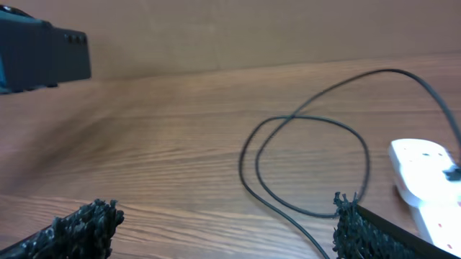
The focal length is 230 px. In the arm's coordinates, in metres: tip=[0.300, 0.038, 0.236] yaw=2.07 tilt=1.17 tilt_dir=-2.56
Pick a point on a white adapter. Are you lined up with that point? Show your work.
White adapter: pixel (421, 160)
Where the gripper would land if it went straight down: below the image
Error right in the image ≈ 0.222 m
Error up in the image ≈ 0.142 m
Image right, in the arm's axes = (cos(yaw), sin(yaw)) = (cos(2.07), sin(2.07)) = (-0.479, 0.878)
Image up, in the arm's axes = (-sin(yaw), cos(yaw)) = (-0.878, -0.479)
Move = error right × image right + error up × image up = 0.222 × (-0.479, 0.878) + 0.142 × (-0.878, -0.479) = (-0.231, 0.127) m
Target = tip + move = (0.300, 0.038) + (-0.231, 0.127) = (0.069, 0.165) m
Distance to move = √((-0.231)² + 0.127²) = 0.264 m
Lined up (within 0.02 m)? 0.264 ≥ 0.02, so no
